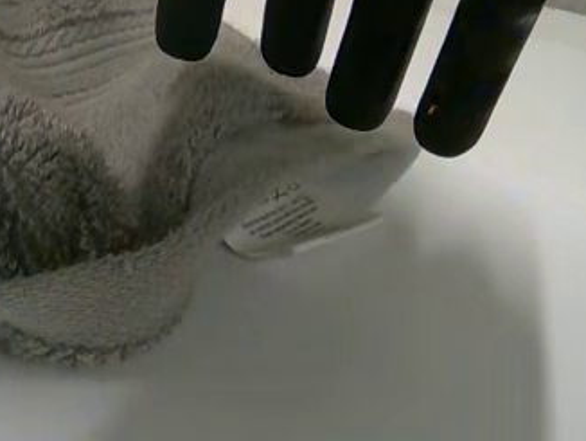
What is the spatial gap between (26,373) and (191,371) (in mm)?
57

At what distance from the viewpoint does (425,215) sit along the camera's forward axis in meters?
0.35

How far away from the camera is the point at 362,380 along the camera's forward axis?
0.868 ft

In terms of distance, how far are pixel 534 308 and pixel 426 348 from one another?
6.1 cm

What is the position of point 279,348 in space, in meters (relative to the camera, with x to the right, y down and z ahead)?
(-0.005, 0.047, 0.266)

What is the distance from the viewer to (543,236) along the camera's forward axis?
1.163 ft

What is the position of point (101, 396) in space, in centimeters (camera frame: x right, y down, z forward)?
(-6.4, 5.9, 23.3)

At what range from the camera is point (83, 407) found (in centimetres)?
22.9

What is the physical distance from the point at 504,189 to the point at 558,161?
5.2 centimetres

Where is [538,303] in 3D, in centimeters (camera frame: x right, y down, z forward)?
(10.4, 3.5, 31.8)

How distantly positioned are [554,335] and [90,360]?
188 mm

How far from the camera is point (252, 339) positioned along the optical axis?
0.872 feet

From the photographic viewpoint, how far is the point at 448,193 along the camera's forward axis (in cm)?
36.5

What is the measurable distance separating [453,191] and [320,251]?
0.309 ft

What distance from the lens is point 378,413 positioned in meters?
0.26

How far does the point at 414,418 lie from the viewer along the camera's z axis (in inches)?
10.13

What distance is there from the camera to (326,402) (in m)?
0.25

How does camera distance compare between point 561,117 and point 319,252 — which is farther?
point 561,117

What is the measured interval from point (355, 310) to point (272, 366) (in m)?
0.05
